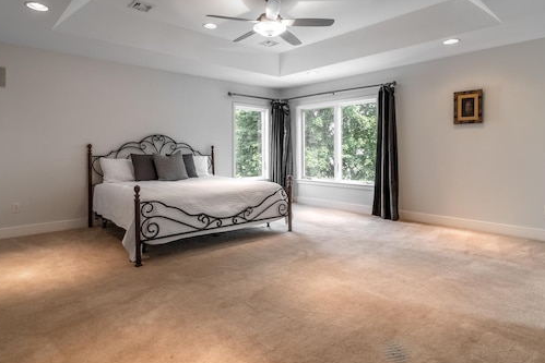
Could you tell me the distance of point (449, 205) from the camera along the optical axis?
5.15 metres

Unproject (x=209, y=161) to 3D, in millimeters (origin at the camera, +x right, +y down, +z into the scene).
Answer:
(-1138, -354, 6275)

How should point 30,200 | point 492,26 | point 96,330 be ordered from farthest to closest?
point 30,200
point 492,26
point 96,330

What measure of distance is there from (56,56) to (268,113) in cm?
388

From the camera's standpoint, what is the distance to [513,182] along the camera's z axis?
4.55m

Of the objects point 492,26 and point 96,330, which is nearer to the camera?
point 96,330

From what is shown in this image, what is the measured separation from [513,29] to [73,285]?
200 inches

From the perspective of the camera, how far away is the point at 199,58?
493 cm

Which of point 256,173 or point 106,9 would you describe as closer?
point 106,9

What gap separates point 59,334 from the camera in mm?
2102

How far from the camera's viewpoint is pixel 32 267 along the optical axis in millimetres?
3271

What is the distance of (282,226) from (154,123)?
8.57 feet

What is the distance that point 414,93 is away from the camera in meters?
5.40

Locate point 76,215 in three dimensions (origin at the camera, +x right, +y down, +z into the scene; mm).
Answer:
(-2745, 472, 4888)

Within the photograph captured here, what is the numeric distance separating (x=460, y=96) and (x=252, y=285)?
12.9ft

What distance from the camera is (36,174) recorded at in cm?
453

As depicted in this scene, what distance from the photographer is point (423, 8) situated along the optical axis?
4.06 m

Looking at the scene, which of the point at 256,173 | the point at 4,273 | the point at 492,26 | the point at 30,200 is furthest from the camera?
the point at 256,173

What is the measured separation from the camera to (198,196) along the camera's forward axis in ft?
12.7

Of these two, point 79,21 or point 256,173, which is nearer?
point 79,21

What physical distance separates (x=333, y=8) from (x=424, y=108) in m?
2.27

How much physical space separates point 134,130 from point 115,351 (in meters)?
4.06

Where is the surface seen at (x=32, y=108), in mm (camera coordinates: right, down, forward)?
(-3090, -941, 4441)
